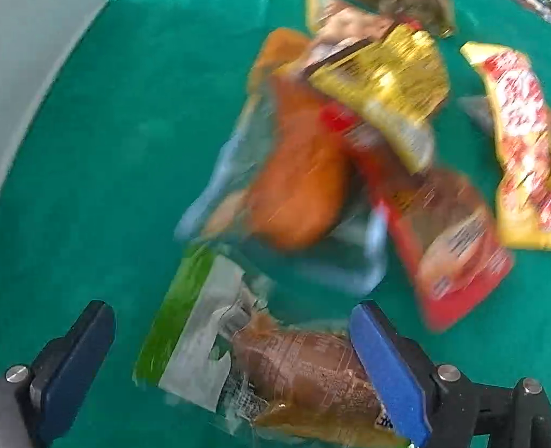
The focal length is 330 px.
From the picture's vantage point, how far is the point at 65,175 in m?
0.159

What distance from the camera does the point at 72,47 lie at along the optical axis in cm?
20.4

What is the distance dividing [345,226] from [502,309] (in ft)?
0.358

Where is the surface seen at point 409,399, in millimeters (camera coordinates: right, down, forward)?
(33, 42, 67)

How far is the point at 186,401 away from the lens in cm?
12.1

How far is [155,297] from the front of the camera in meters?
0.138

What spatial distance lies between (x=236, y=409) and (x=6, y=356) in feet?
0.385

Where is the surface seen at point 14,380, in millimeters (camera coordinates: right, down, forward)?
(-56, 36, 50)

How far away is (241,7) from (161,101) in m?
0.128

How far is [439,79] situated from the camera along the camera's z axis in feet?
0.591

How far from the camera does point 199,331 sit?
0.121 meters

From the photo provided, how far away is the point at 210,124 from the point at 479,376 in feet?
0.662

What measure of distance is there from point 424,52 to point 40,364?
0.237 metres

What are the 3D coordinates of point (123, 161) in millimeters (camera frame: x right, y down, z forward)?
(-82, -34, 166)

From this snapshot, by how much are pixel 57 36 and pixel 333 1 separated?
21.6 centimetres

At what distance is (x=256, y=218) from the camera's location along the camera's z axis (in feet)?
0.454

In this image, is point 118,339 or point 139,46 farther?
point 139,46

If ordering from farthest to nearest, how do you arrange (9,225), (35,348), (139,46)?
1. (139,46)
2. (9,225)
3. (35,348)

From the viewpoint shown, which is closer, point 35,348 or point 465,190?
point 35,348

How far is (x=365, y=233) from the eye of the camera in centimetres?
13.8

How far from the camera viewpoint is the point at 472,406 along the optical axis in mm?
59

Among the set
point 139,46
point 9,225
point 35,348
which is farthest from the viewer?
point 139,46

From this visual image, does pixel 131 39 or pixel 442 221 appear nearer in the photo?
pixel 442 221
